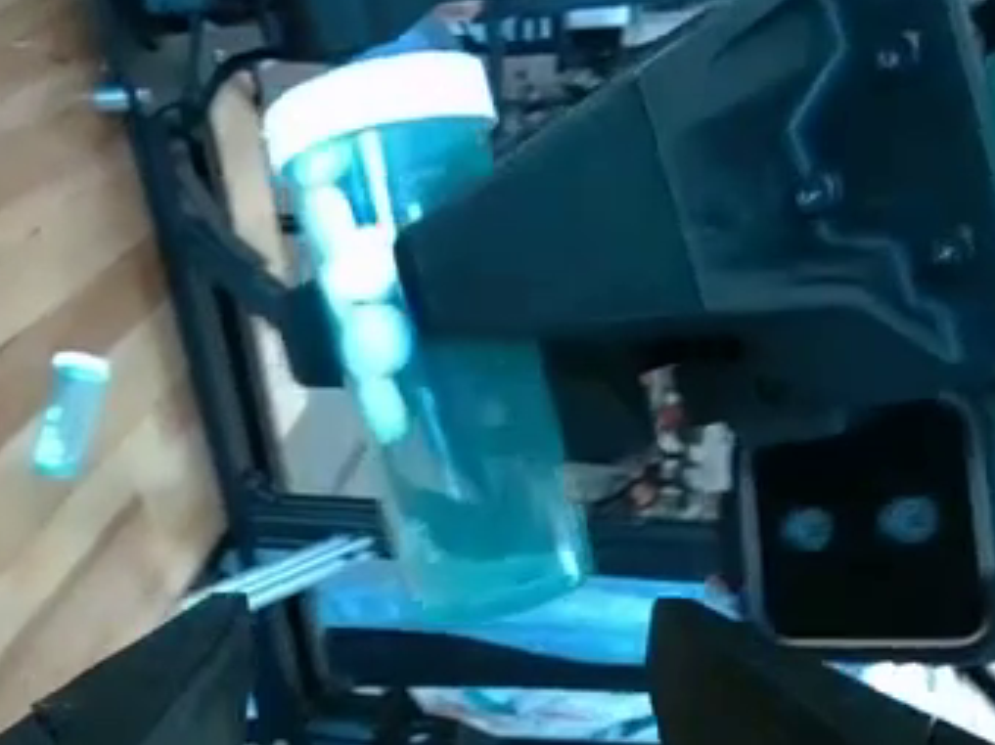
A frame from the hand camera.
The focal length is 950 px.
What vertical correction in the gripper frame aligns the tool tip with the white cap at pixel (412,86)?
up 62 millimetres
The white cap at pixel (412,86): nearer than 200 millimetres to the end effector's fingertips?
yes
